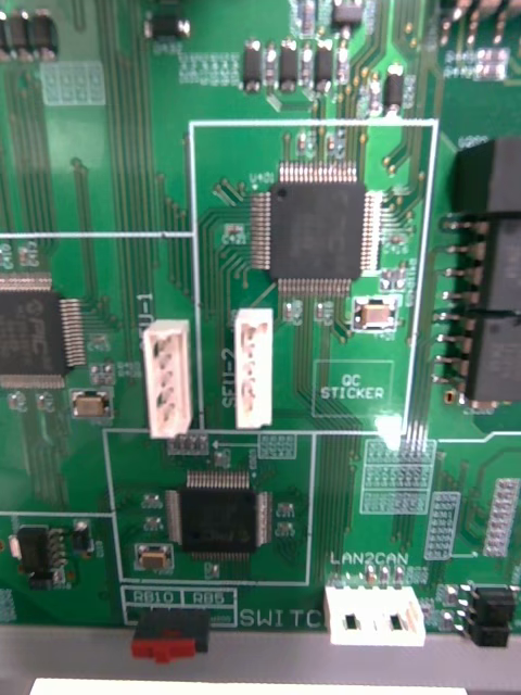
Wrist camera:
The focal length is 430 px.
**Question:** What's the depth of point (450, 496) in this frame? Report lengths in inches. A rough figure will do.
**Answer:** Estimated at 2 in.

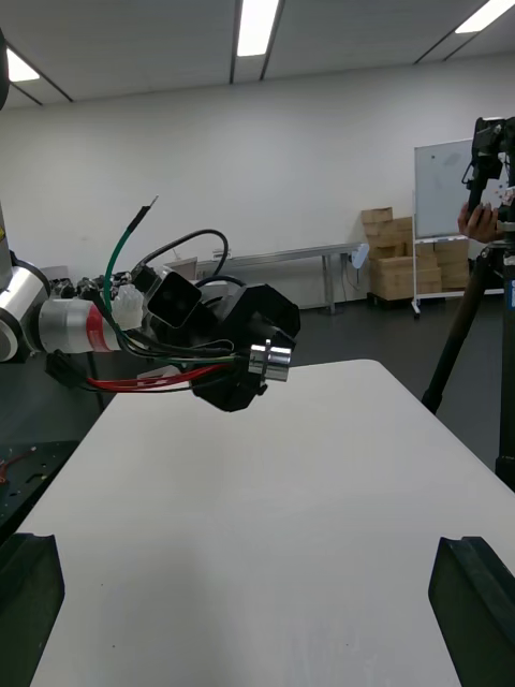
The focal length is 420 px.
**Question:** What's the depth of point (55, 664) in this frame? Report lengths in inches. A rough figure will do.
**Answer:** Estimated at 16 in.

